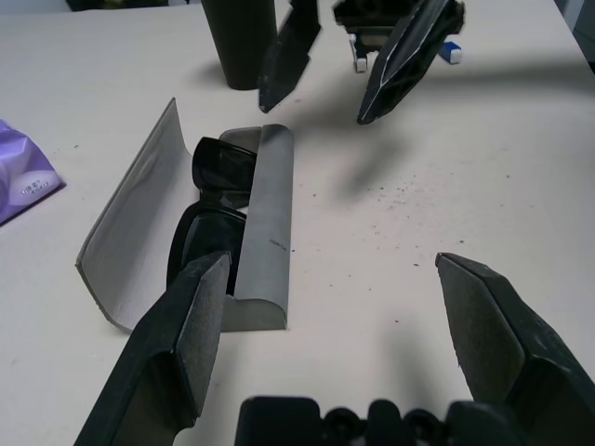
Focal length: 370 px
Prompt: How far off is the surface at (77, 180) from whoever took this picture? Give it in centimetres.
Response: 29.3 centimetres

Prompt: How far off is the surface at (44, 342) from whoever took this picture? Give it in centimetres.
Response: 18.3 centimetres

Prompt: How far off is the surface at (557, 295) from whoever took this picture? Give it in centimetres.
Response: 16.3 centimetres

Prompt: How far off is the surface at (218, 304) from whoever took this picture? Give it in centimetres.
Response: 11.0 centimetres

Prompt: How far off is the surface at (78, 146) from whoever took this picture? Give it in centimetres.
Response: 33.8 centimetres

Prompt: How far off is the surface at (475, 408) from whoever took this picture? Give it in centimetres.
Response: 5.9 centimetres

